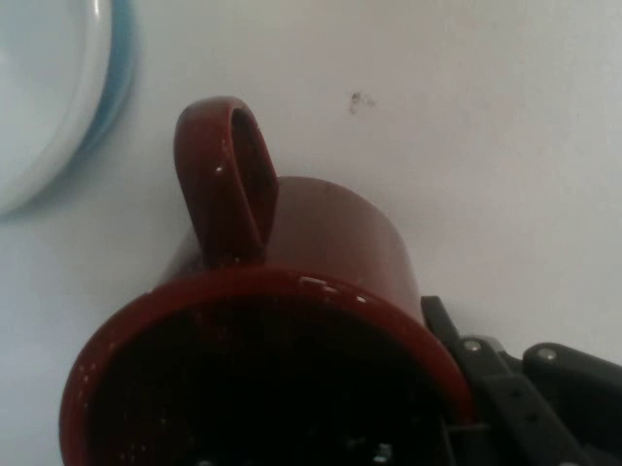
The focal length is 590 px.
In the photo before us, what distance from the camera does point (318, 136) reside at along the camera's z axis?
246mm

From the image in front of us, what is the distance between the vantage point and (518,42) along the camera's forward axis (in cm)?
22.7

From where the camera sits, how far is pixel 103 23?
203 millimetres

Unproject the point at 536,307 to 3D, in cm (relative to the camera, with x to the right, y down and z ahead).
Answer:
(9.4, 3.1, 24.7)

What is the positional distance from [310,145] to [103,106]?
0.296ft

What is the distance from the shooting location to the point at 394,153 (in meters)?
0.243

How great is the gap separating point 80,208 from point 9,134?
43mm

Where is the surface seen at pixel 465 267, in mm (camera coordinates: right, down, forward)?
(65, 15, 248)

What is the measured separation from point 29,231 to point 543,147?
0.231 m

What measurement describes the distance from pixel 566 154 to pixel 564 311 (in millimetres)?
65

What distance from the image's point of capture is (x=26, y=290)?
0.937 ft

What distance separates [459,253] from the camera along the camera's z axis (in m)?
0.247

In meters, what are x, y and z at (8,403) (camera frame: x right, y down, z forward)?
(-0.154, 0.087, 0.302)

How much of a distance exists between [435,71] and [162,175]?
0.125 m

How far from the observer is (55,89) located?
10.07 inches

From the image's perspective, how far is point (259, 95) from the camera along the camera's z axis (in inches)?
9.72

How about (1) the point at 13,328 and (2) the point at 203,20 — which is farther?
(1) the point at 13,328

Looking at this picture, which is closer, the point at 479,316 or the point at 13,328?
the point at 479,316

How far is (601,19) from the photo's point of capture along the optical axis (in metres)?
0.221
